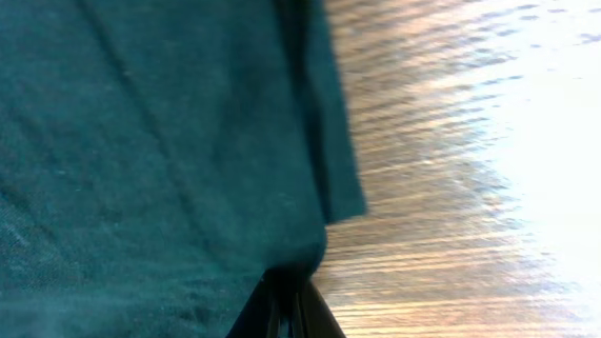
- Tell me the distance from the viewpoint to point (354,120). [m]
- 0.074 m
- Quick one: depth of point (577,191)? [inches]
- 3.1 in
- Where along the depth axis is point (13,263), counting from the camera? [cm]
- 11.1 cm
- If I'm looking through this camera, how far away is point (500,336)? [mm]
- 109 mm
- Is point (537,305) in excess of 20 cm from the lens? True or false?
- False
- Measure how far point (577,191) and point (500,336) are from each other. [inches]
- 2.2 in
